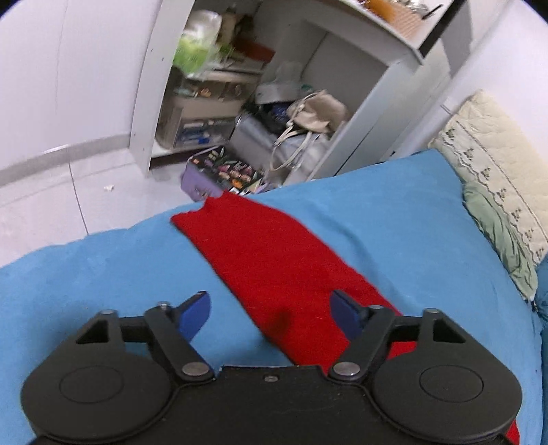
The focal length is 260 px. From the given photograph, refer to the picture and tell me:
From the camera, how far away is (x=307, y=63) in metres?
0.730

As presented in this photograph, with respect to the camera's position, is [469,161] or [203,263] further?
[469,161]

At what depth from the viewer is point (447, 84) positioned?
3.462 feet

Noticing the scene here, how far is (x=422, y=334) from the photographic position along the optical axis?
0.237ft

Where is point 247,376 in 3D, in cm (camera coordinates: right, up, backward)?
(-0.7, -3.6, -5.9)

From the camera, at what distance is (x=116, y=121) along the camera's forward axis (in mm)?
679

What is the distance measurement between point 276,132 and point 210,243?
623 mm

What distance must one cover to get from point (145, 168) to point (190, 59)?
38.3cm

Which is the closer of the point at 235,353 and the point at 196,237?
the point at 235,353

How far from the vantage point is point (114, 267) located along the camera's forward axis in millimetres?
167

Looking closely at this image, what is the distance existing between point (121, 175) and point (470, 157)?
1.665 m

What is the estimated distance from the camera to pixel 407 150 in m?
1.381

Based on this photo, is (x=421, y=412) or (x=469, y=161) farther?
(x=469, y=161)

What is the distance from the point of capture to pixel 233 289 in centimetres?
19.8

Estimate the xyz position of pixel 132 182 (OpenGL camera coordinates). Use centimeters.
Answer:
(-44.8, 17.8, -71.2)

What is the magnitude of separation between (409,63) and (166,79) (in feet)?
2.157

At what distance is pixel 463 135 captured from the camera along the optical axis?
41.85 inches
